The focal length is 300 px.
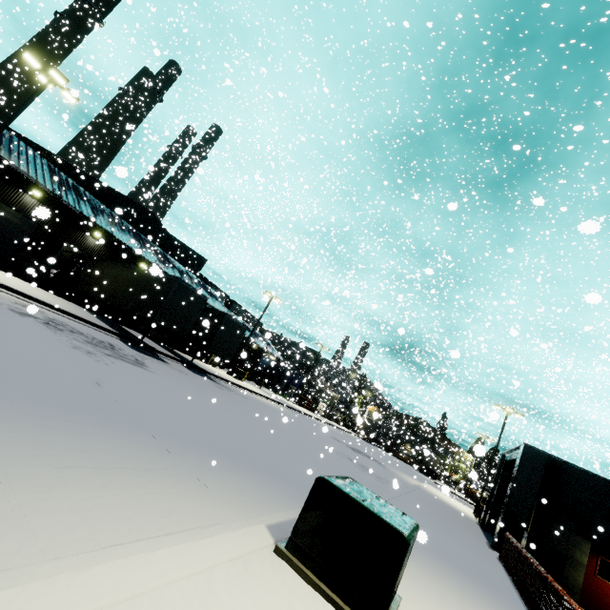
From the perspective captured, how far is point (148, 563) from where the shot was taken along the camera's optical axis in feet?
8.70

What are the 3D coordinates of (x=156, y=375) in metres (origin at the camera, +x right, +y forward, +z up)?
(-6.30, 12.96, -2.98)

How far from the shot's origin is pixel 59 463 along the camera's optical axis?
12.7 ft

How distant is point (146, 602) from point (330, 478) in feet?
8.25

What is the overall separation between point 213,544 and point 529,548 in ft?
50.6

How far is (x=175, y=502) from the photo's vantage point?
4398 mm

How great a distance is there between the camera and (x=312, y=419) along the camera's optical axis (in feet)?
126

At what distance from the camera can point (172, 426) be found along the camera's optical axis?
7598 mm

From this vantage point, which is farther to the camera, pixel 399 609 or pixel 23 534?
pixel 399 609

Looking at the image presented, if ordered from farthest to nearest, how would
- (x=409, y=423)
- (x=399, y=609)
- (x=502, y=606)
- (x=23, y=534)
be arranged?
(x=409, y=423) > (x=502, y=606) > (x=399, y=609) > (x=23, y=534)

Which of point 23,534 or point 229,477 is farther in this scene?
point 229,477

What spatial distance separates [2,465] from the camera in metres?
3.32

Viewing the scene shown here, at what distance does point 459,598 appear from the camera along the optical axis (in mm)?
5863

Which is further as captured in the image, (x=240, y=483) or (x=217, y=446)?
(x=217, y=446)

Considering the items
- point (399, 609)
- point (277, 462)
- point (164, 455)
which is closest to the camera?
point (399, 609)

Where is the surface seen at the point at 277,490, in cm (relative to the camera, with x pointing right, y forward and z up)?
(-64, 717, -436)

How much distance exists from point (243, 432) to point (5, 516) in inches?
349

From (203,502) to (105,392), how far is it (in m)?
4.30

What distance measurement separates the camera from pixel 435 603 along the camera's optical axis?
5031 millimetres

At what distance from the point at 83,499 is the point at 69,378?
4578 mm

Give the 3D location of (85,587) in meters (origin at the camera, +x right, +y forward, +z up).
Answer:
(-1.55, 2.15, -1.99)

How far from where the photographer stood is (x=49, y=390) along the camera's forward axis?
5.80 metres

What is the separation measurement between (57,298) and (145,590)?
67.4ft
